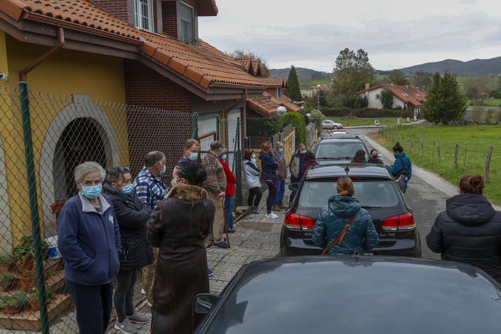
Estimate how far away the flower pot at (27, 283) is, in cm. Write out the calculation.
Edges: (20, 283), (36, 283)
Actual size: about 17.2 cm
Apparent size = 36 - 20 = 16 px
Focal length: about 420 px
Distance = focal length * actual size / apparent size = 420 * 17.2 / 16 = 451.5 cm
